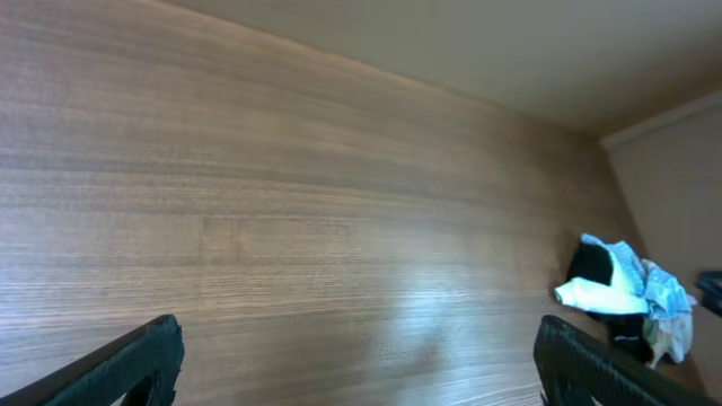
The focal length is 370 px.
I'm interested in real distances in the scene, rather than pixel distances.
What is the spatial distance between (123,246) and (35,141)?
4.86 inches

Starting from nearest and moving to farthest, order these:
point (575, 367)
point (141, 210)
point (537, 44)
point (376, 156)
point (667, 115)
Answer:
1. point (575, 367)
2. point (141, 210)
3. point (376, 156)
4. point (537, 44)
5. point (667, 115)

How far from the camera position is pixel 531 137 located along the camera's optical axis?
775 mm

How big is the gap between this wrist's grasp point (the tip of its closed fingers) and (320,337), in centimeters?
31.6

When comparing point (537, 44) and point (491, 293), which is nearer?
point (491, 293)

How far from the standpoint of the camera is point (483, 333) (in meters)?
0.503

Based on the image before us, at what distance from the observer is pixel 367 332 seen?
41.7 centimetres

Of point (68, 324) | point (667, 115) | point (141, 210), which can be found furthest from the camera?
point (667, 115)

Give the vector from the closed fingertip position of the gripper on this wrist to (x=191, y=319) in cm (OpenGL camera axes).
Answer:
(-15.6, -7.3, -23.9)

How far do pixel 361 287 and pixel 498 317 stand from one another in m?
0.227

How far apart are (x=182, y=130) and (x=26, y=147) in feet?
0.430

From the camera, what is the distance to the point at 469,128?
673 millimetres

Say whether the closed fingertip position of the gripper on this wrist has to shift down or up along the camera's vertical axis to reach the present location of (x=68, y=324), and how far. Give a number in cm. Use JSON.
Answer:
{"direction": "down", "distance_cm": 6.3}

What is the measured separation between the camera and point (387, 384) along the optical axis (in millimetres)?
405

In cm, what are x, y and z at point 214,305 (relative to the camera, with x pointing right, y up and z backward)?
(-14.1, -9.7, -34.9)

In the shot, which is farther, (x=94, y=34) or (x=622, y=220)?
(x=622, y=220)

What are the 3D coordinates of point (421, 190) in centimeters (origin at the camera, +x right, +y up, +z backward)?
(8.9, 2.1, -54.9)

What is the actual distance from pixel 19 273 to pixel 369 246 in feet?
1.089

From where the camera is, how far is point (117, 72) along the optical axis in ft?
1.275

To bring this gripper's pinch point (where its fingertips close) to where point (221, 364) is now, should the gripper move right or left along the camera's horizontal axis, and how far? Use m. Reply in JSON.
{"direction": "left", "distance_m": 0.127}

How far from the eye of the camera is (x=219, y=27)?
478 mm

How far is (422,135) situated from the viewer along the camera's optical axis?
1.960ft

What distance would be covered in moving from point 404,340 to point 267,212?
0.221 meters

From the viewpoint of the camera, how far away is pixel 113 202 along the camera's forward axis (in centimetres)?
34.0

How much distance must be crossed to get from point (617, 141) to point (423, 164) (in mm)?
648

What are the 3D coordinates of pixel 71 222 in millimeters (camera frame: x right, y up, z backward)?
(-255, -17, -318)

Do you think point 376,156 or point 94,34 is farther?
point 376,156
